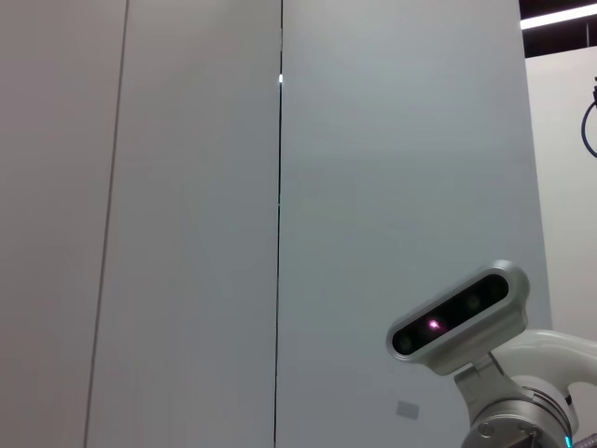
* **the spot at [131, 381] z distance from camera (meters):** 0.57
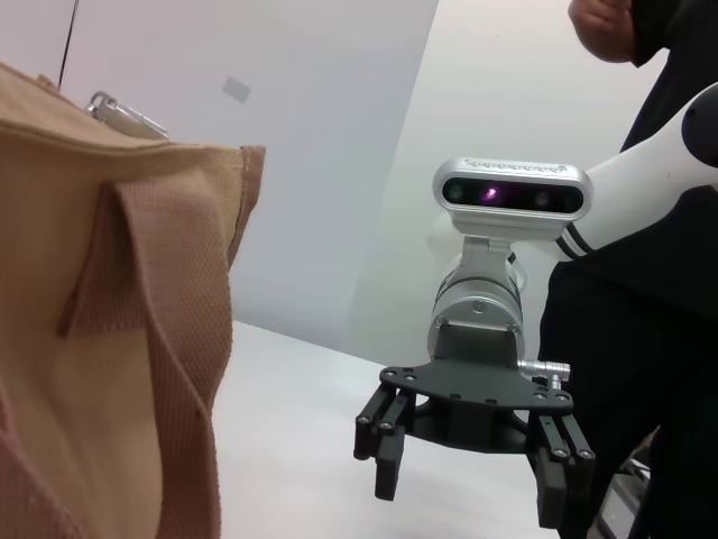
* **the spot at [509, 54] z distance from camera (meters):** 1.85
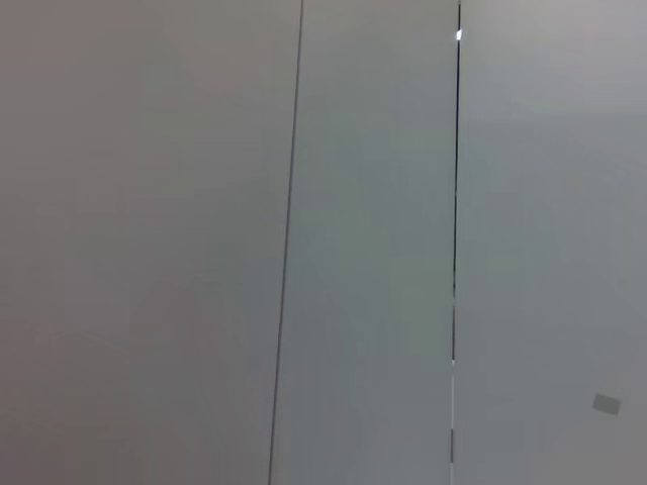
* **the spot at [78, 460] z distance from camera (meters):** 0.37
